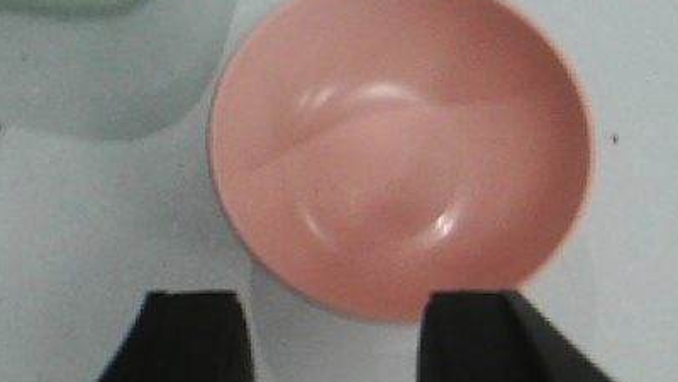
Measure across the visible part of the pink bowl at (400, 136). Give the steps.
Actual size ≈ 13.7 cm
Opposite edges: (220, 199), (577, 85)
Size in the image = √((577 - 220)² + (199 - 85)²) = 375 px
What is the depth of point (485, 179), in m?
0.33
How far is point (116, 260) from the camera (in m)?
0.33
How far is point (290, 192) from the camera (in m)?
0.32
